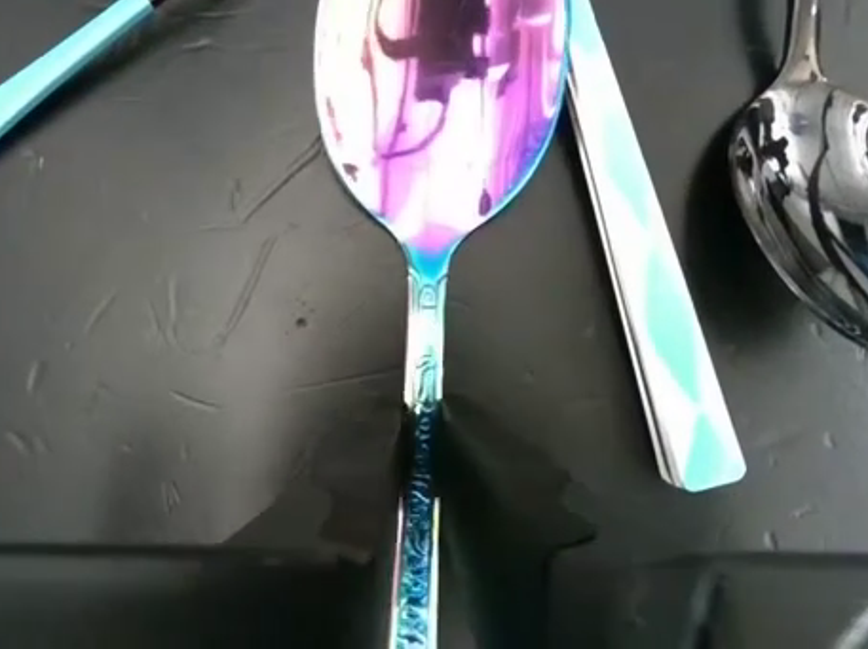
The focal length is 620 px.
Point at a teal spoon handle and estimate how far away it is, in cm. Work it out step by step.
Pixel: (654, 308)
Opposite edges: (601, 237), (665, 220)
Size in the image = sqrt((665 - 601)^2 + (237 - 220)^2) = 66 px
Real size: about 1.1 cm
Distance = focal length * real size / size in the image = 620 * 1.1 / 66 = 10.3 cm
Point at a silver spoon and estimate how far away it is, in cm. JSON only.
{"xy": [846, 202], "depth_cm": 9.7}
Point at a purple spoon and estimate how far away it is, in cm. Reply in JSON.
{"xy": [445, 99], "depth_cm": 9.9}
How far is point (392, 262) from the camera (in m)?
0.105
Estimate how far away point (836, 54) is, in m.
0.104
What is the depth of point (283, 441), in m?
0.105
